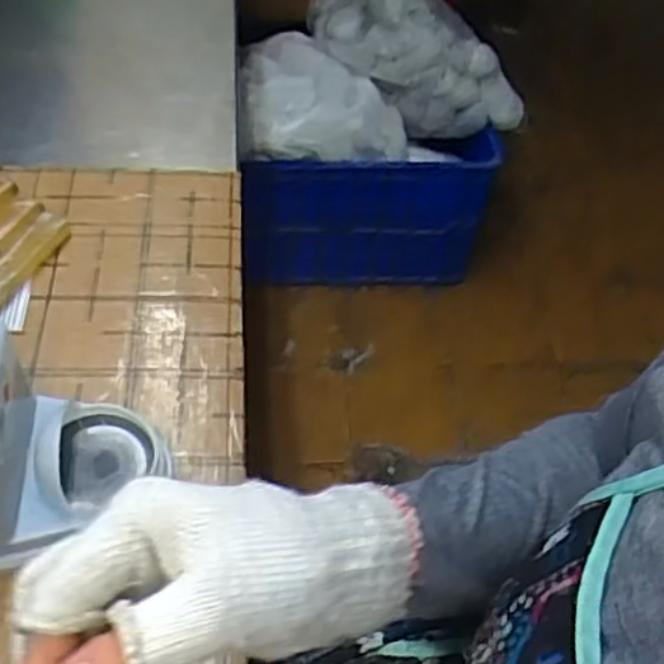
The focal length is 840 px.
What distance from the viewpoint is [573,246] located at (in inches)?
73.88

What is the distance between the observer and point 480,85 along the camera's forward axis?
1523 millimetres

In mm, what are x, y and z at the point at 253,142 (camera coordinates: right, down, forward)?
(-133, -321, 1415)

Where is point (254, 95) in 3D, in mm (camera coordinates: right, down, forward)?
(-129, -393, 1388)

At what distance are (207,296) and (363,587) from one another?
331 millimetres

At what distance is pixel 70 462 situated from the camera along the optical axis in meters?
0.470

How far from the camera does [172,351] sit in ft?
1.833

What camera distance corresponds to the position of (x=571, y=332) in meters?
1.717

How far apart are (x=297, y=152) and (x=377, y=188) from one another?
0.553ft

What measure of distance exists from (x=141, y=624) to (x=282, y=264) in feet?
4.508

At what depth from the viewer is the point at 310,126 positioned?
142.6 cm

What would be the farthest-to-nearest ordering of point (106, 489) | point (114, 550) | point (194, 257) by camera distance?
point (194, 257) > point (106, 489) > point (114, 550)

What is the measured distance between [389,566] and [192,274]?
1.137 ft

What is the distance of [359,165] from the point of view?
1.517 meters

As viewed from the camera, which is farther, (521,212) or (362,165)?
(521,212)

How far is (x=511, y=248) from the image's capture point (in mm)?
1805

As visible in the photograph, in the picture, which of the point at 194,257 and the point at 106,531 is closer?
the point at 106,531

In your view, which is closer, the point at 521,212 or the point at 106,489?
the point at 106,489

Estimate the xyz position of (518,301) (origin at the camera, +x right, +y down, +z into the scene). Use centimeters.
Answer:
(38.4, -6.3, 173.0)

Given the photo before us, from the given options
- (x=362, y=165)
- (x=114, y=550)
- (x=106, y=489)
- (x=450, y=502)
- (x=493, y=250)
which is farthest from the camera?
(x=493, y=250)

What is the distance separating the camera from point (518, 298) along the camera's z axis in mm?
1734

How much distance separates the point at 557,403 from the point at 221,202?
3.681 feet

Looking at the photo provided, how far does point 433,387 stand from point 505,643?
1.322 meters
